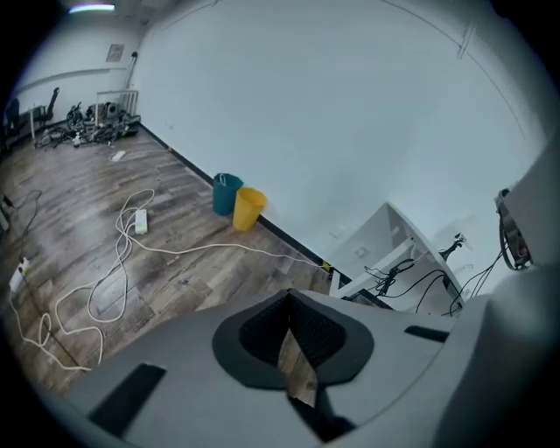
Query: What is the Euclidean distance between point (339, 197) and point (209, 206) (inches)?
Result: 43.6 inches
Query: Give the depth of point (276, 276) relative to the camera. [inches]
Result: 36.7 inches
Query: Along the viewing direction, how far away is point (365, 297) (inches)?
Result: 44.0 inches
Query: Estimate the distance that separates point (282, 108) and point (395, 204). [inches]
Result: 40.5 inches
